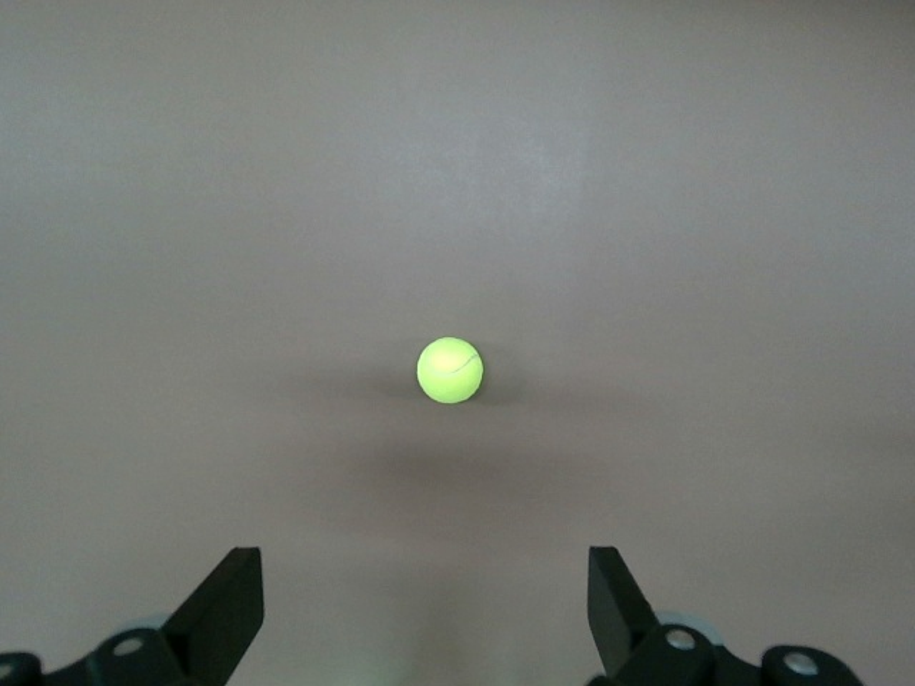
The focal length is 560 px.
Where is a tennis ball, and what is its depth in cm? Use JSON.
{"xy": [449, 368], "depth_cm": 53.0}
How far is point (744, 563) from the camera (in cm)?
61.1
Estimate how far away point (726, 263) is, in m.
0.552
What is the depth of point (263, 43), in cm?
53.6
